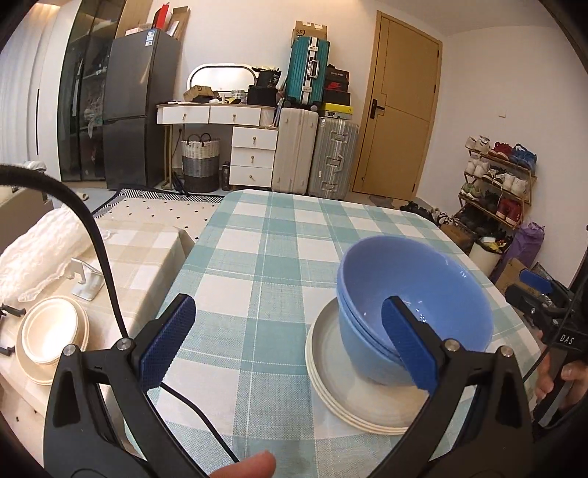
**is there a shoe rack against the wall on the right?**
yes, there is

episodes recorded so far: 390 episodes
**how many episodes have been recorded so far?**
390 episodes have been recorded so far.

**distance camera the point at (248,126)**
212.2 centimetres

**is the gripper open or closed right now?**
the gripper is open.

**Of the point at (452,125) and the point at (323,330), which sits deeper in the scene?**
the point at (452,125)

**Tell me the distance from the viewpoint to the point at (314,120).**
212.9 centimetres

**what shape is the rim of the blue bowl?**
the rim is round.

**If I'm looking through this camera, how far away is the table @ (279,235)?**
55.8 centimetres

